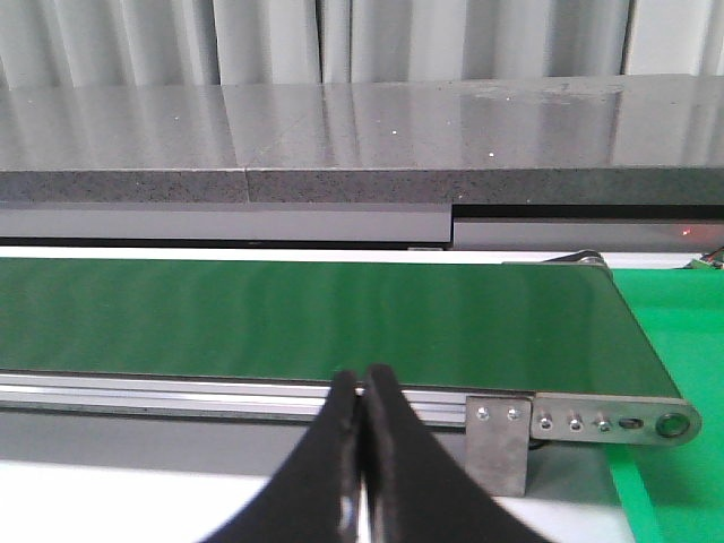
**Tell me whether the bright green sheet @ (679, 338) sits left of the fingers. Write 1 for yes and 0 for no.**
0

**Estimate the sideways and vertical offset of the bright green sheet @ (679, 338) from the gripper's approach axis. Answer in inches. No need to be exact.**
Right: 10 inches, down: 6 inches.

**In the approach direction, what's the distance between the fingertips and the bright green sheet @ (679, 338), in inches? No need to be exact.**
11 inches.

